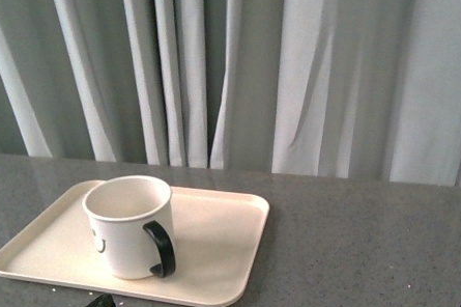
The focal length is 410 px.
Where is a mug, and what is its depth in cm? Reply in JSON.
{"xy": [131, 226], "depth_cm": 42.1}
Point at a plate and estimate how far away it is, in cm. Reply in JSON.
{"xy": [217, 243], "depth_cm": 52.6}
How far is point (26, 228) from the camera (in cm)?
53.6
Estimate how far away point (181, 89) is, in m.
0.642
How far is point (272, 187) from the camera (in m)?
0.657
